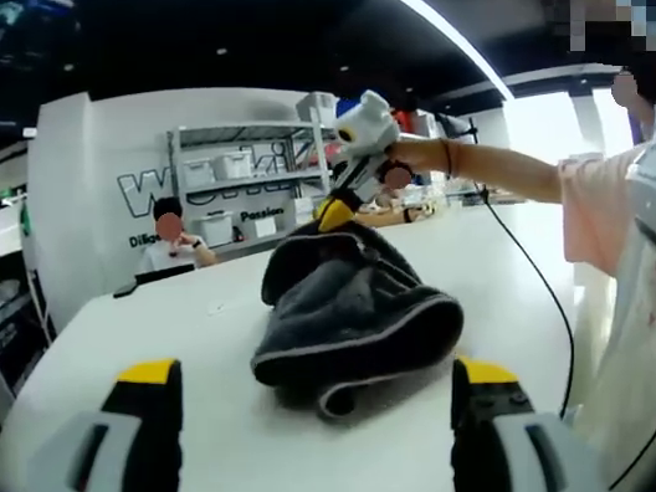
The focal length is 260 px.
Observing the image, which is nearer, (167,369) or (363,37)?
(167,369)

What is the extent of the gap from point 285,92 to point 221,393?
4078 millimetres

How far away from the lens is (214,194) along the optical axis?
9.453ft

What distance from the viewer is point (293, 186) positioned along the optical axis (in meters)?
3.66

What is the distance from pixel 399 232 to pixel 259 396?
40.08 inches

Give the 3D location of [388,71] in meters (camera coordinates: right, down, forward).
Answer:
(1.019, -2.951, 3.637)

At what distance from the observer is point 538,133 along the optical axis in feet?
12.42

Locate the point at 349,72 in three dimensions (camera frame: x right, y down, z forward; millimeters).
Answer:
(342, -2733, 3477)

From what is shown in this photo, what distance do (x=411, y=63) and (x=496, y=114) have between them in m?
2.55

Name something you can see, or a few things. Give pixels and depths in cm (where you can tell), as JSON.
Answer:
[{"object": "seated person", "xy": [170, 244], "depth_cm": 160.4}, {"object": "white table", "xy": [186, 318], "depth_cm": 49.8}, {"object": "dark grey towel", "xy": [354, 312]}]

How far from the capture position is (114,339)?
39.9 centimetres

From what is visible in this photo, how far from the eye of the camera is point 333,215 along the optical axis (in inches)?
13.88

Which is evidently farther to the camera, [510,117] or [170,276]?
[510,117]

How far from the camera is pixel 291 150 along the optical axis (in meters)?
3.62

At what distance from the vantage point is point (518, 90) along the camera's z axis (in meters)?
3.73

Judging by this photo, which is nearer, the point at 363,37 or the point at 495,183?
the point at 495,183

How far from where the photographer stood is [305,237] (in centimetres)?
35.0

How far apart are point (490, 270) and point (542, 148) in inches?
225.19
